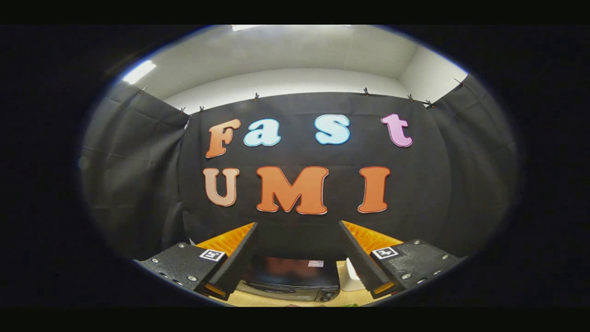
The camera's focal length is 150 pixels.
[request] The small square marker located at 212,254 from the point at 398,157, distance? No need to be exact.
[reply] 85 centimetres
[request] Measure the point at 333,150 to the point at 414,191, straight line. No need to be exact.
[reply] 53 centimetres
[request] How far off is the point at 242,114 from the point at 313,222? No need to be exact.
[reply] 85 centimetres
[request] How far apart, point to point, are the point at 388,116 and the point at 217,223? No need to be exact.
[reply] 129 centimetres
[request] What's the z-distance of the small square marker located at 212,254 from the camera? No need to be exact.
[reply] 7 centimetres
[request] In this picture, how far from the camera is the point at 313,222? No need to be exact.
[reply] 72 centimetres
